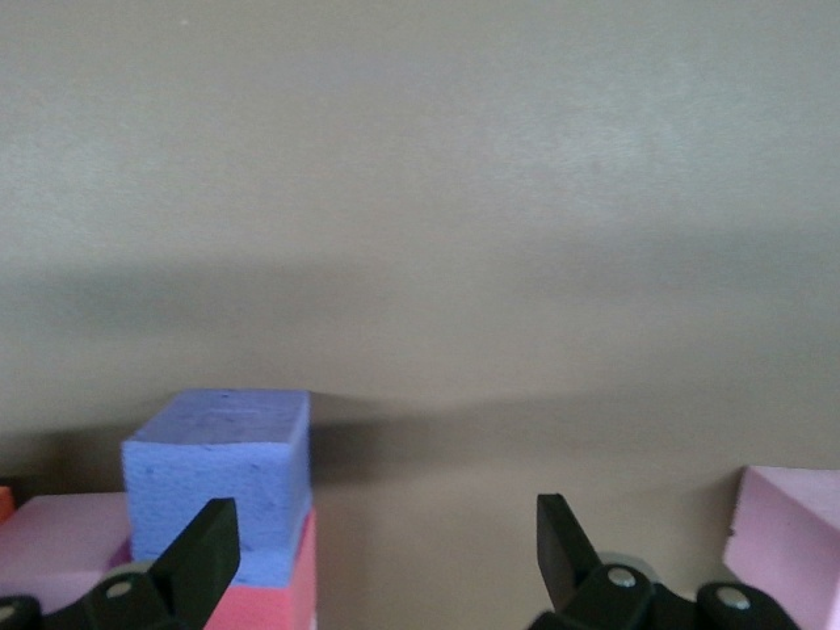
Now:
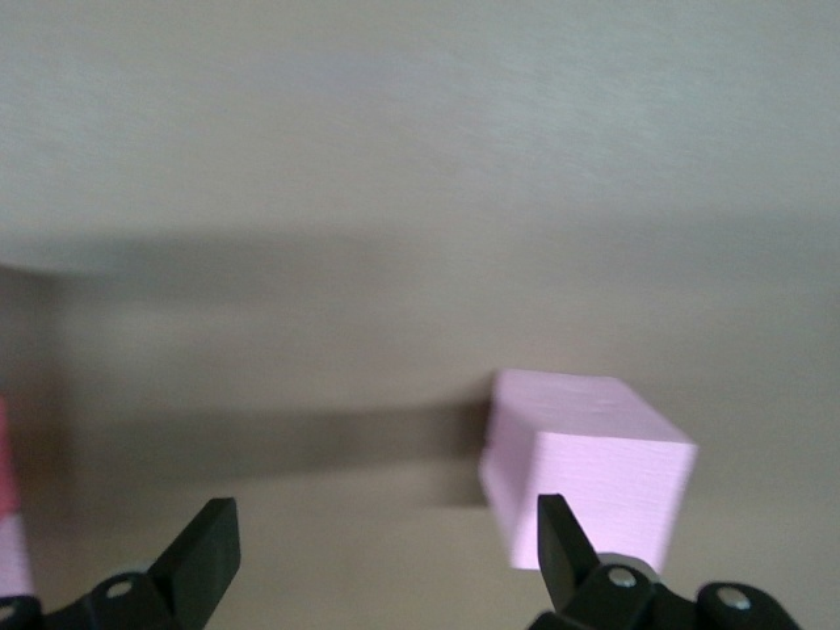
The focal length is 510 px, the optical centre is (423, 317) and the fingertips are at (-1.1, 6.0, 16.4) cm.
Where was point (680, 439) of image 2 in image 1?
out of view
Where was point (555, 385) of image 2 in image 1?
[811, 482]
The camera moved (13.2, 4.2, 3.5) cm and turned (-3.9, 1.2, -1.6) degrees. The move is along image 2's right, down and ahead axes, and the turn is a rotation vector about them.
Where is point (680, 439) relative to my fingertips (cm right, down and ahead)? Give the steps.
Same point in image 1: out of view, so can't triangulate
Depth by eye ≈ 18.8 cm
Right of the camera = (x - centre x) · depth / focal length = (680 - 423) · 18.8 / 510 = 9.5 cm
Down from the camera = (y - centre y) · depth / focal length = (439 - 317) · 18.8 / 510 = 4.5 cm
From the fingertips = (right, down, depth) - fingertips = (9.5, 4.5, 18.8) - (-1.1, 6.0, 16.4) = (10.6, -1.5, 2.4) cm
Between the fingers? no
